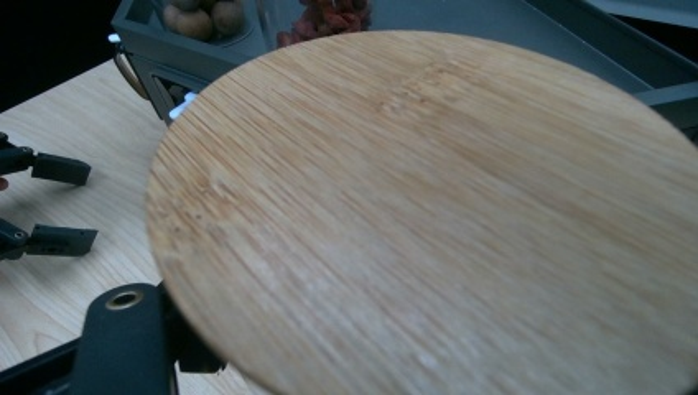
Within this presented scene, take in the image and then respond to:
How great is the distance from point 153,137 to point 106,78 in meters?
0.173

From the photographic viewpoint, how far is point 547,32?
9.44 inches

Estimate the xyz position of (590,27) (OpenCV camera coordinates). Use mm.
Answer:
(152, -107, 223)

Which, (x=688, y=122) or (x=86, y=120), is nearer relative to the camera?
(x=688, y=122)

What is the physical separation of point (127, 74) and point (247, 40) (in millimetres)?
151

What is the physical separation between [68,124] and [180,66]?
281 mm

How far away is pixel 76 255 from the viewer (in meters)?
0.278

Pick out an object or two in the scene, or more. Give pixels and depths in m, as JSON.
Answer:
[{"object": "tray wall", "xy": [578, 40], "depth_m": 0.230}]

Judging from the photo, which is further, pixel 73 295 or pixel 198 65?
pixel 73 295

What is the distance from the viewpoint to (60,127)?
1.338ft

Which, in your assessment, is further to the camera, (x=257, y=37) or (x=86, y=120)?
(x=86, y=120)

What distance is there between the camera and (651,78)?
0.626ft

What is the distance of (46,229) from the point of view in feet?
0.844

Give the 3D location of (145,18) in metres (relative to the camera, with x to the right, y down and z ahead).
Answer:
(-0.157, -0.138, 0.275)

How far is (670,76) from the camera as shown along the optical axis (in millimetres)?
182

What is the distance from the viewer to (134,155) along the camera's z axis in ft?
1.205

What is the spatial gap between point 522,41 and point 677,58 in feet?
0.265

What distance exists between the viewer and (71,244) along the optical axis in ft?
0.884
